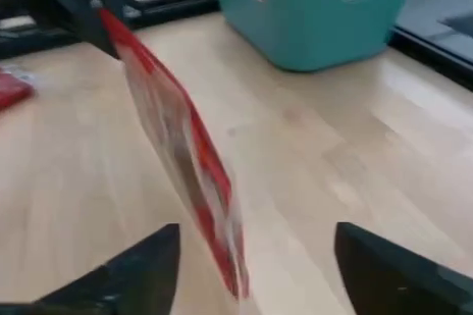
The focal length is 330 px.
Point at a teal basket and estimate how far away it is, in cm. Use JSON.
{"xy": [315, 31], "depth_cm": 34.1}
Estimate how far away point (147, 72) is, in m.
0.181
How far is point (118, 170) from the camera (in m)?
0.297
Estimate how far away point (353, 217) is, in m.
0.243
